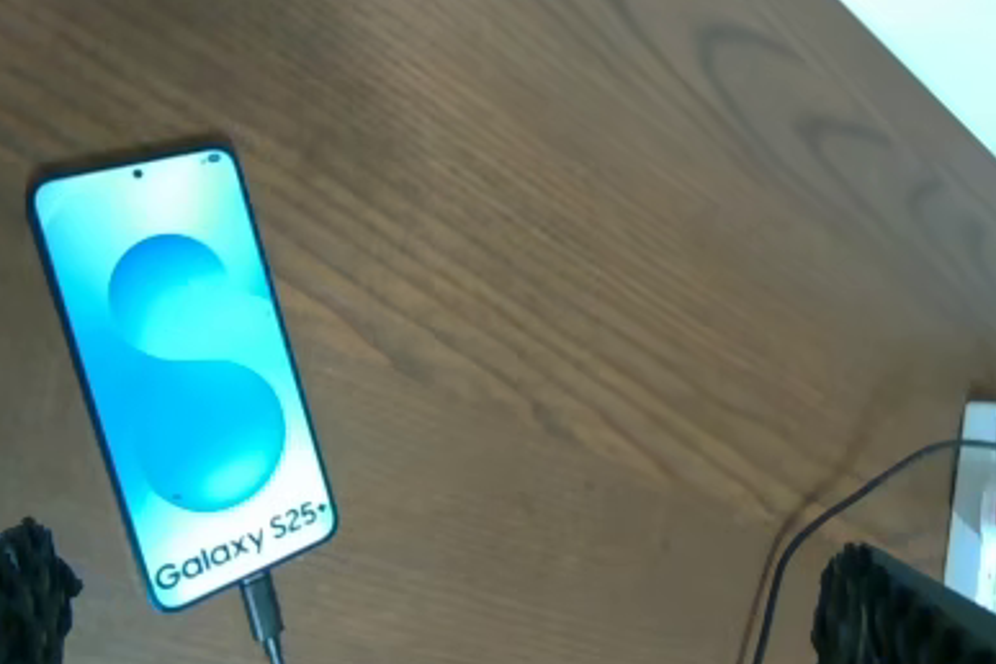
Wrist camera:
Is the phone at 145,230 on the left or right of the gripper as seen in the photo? Left
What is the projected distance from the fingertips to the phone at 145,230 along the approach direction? 20.5 cm
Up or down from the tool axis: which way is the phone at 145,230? Down
